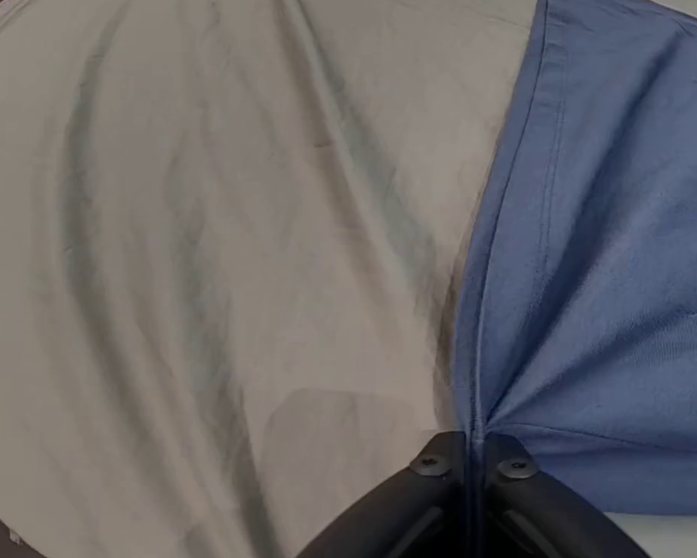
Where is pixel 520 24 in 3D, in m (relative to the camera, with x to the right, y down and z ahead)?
(0.127, -0.207, 0.285)

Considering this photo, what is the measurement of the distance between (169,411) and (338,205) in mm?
108

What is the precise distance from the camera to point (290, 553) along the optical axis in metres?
0.12

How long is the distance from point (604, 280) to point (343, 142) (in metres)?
0.14

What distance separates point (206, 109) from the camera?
0.23 metres

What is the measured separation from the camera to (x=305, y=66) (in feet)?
0.81

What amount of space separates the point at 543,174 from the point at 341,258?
0.10m

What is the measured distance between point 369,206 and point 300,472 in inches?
4.33

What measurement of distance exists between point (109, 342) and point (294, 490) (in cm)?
9.3

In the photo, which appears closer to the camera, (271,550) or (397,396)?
(271,550)

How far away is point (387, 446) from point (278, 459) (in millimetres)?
36

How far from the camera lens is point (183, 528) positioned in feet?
0.41

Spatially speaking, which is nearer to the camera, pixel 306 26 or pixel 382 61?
pixel 382 61

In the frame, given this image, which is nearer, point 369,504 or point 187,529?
point 369,504

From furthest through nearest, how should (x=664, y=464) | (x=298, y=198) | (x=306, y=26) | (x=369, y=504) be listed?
(x=306, y=26), (x=298, y=198), (x=664, y=464), (x=369, y=504)

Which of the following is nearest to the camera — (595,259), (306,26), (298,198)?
(595,259)

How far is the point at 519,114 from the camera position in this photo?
21.1cm

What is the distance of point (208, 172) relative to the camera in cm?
20.4

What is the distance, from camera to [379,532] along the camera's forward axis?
0.07 m

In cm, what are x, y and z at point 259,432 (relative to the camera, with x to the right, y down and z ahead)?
(-3.2, 5.0, 13.9)

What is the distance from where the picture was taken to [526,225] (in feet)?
0.55

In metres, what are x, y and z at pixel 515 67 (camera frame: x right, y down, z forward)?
(0.104, -0.142, 0.247)

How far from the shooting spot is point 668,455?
11.7cm
